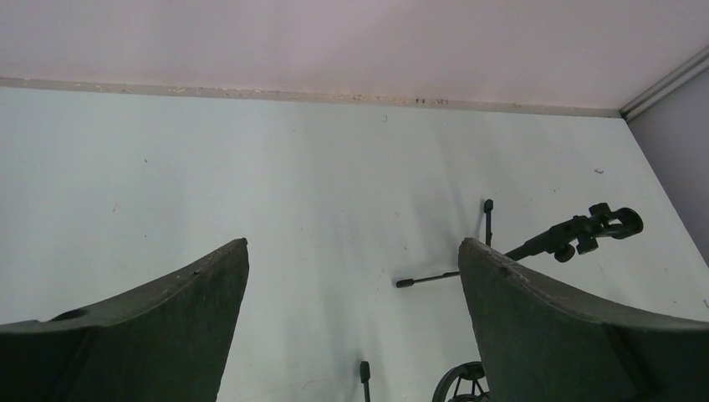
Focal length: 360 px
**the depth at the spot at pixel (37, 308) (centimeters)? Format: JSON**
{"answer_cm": 36.0}

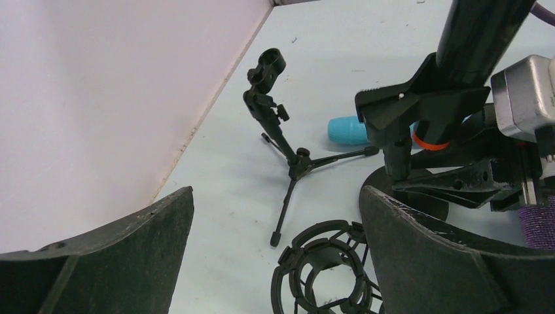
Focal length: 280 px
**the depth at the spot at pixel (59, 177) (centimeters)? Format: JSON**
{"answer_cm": 44.9}

